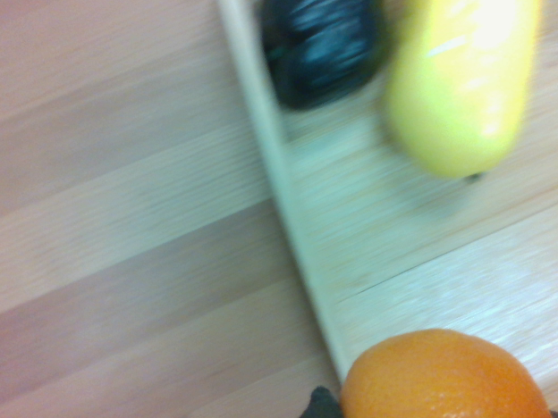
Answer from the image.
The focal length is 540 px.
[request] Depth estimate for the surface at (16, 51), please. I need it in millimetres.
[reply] 273 mm
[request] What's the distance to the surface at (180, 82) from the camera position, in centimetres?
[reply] 28.2 cm
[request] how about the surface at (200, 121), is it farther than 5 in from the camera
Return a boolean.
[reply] true
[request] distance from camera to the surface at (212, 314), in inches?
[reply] 11.2 in
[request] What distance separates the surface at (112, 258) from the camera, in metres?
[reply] 0.278 m
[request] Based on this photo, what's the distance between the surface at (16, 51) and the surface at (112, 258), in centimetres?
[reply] 11.4 cm
